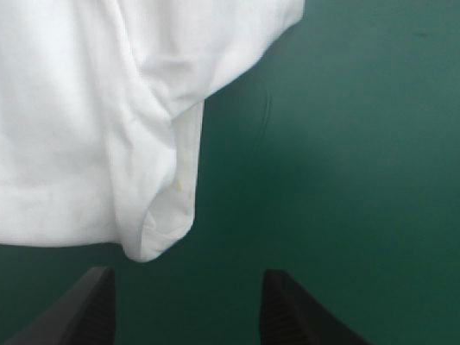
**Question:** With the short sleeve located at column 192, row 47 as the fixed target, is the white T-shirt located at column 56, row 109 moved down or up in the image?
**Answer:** up

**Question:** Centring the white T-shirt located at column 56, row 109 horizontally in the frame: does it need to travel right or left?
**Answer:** right

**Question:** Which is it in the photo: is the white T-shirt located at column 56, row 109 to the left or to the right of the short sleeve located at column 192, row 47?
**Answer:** left

